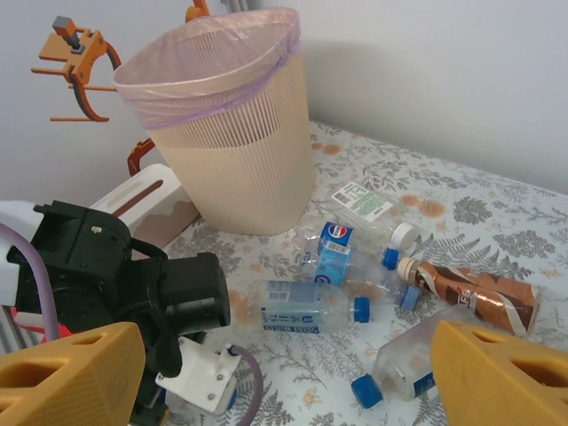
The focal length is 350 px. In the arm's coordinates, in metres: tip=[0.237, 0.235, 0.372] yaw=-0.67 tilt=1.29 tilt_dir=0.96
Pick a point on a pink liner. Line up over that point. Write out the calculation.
Pink liner: pixel (217, 95)
Spot straight below the gripper: below the picture
Error right in the picture ≈ -0.095 m
Error up in the picture ≈ 0.355 m
Picture right, in the arm's axes = (cos(yaw), sin(yaw)) = (cos(-0.67), sin(-0.67)) = (0.784, -0.621)
Picture up, in the arm's axes = (-sin(yaw), cos(yaw)) = (0.621, 0.784)
Move = error right × picture right + error up × picture up = -0.095 × (0.784, -0.621) + 0.355 × (0.621, 0.784) = (0.146, 0.337) m
Target = tip + move = (0.237, 0.235) + (0.146, 0.337) = (0.383, 0.572) m
Distance to move = √(0.146² + 0.337²) = 0.367 m
Lined up already (within 0.02 m)? 0.367 ≥ 0.02, so no
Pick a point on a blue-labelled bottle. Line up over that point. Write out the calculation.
Blue-labelled bottle: pixel (306, 306)
Spot straight below the gripper: below the picture
Error right in the picture ≈ -0.034 m
Error up in the picture ≈ 0.201 m
Picture right, in the arm's axes = (cos(yaw), sin(yaw)) = (cos(-0.67), sin(-0.67)) = (0.784, -0.621)
Picture up, in the arm's axes = (-sin(yaw), cos(yaw)) = (0.621, 0.784)
Move = error right × picture right + error up × picture up = -0.034 × (0.784, -0.621) + 0.201 × (0.621, 0.784) = (0.098, 0.179) m
Target = tip + move = (0.237, 0.235) + (0.098, 0.179) = (0.335, 0.414) m
Distance to move = √(0.098² + 0.179²) = 0.204 m
Lined up already (within 0.02 m)? 0.204 ≥ 0.02, so no
